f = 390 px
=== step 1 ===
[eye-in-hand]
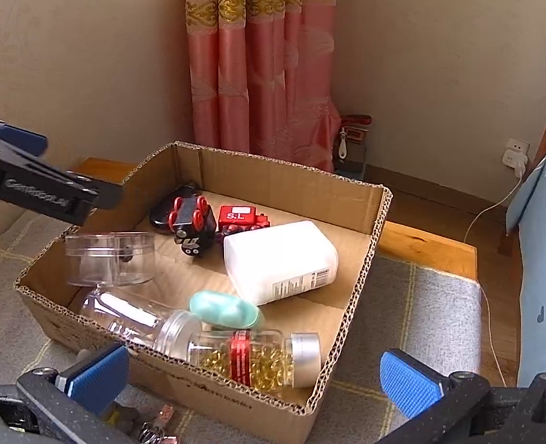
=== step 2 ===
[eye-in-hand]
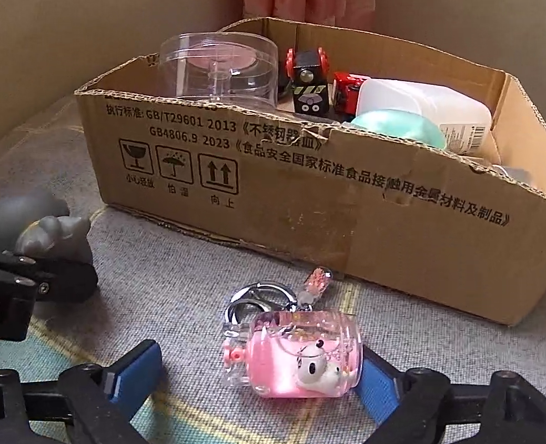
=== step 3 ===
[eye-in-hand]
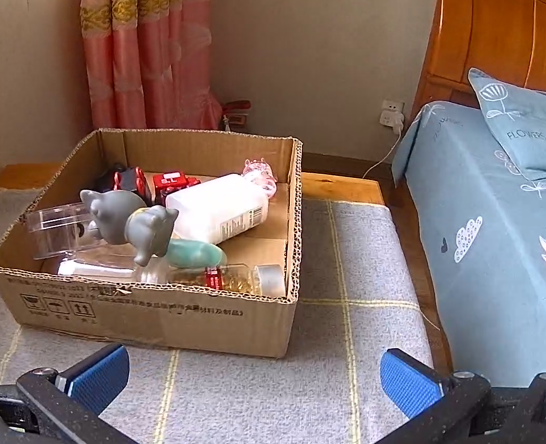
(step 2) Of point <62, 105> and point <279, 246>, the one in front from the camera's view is point <279, 246>.
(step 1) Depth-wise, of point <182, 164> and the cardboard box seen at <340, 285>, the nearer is the cardboard box seen at <340, 285>.
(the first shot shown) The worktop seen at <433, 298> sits 36 cm from the camera.
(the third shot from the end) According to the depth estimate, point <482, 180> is 128 cm from the camera.
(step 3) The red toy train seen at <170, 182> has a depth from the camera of 41 cm.
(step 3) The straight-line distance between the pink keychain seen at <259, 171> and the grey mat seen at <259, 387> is 23 cm.
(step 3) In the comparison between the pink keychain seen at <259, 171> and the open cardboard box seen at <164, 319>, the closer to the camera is the open cardboard box.
